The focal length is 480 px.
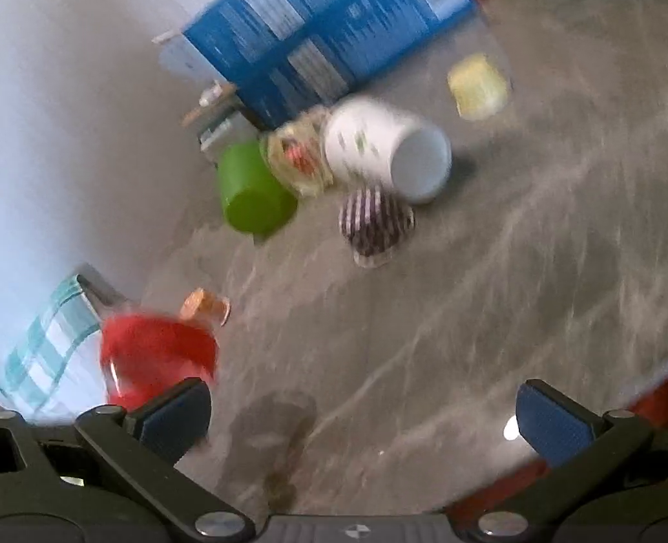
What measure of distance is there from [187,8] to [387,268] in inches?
26.02

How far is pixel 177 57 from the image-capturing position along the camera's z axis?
0.522 meters

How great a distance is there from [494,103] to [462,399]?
237 mm

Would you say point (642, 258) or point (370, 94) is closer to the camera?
point (642, 258)

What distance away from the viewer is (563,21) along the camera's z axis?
35.6 cm

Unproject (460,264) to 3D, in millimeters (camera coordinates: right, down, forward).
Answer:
(70, -4, 263)

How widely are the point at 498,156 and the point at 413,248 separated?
0.279 feet

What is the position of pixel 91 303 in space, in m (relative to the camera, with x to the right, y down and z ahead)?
(-0.493, 0.064, 0.889)

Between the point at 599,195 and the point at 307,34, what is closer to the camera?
the point at 599,195

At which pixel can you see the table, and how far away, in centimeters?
(595, 256), 20.2 centimeters

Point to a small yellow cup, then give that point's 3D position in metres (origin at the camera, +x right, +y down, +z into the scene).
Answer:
[476,86], at (0.107, -0.141, 0.337)

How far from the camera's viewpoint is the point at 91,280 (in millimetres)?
951

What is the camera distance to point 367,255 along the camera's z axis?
12.70 inches

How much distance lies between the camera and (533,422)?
0.113 m

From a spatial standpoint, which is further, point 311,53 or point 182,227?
point 182,227

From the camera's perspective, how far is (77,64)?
2.365 feet

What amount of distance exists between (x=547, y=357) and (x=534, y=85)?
9.06 inches

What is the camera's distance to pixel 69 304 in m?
0.878

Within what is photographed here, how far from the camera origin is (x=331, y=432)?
9.83 inches
